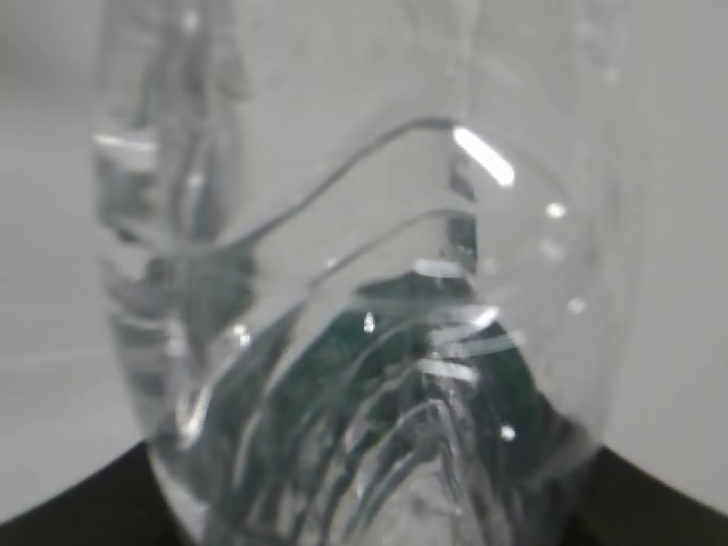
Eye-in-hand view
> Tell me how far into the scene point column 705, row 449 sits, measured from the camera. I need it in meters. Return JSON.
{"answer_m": 0.366}
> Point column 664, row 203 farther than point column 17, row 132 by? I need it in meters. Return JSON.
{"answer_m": 0.149}
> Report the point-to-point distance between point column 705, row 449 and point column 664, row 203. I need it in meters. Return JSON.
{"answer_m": 0.163}
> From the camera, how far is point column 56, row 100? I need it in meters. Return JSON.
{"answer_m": 0.237}
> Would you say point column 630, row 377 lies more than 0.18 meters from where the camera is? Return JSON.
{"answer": true}
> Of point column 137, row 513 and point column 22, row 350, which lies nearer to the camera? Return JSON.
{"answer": "point column 137, row 513"}
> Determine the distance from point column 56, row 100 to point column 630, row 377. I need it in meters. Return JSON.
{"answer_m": 0.378}
